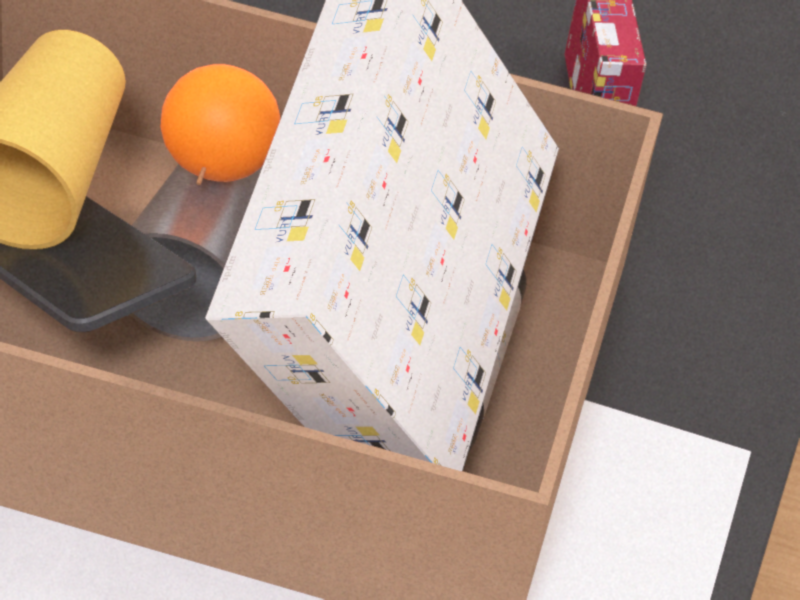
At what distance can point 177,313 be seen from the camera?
1.28 meters

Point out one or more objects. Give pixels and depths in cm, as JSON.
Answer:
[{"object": "phone", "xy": [96, 271], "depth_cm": 117.8}]

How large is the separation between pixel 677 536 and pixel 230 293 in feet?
1.00

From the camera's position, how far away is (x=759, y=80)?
149.6 cm

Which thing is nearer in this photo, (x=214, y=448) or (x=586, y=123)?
(x=214, y=448)

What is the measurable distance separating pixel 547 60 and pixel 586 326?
24.5 centimetres

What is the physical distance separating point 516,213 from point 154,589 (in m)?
0.27

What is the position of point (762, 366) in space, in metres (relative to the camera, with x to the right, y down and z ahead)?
(0.211, 0.039, 1.313)

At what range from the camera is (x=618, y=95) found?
139.8cm

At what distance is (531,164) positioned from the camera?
121.6 centimetres

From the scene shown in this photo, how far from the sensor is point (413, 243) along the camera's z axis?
43.69 inches

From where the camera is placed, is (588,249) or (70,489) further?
(588,249)

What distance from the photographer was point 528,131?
3.985 ft

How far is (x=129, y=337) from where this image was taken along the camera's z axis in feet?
4.16

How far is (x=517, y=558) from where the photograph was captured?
3.599 feet

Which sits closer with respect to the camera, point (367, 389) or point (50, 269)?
point (367, 389)

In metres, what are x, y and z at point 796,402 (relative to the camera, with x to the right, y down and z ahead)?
(0.227, 0.059, 1.296)

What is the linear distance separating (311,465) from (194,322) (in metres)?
0.21
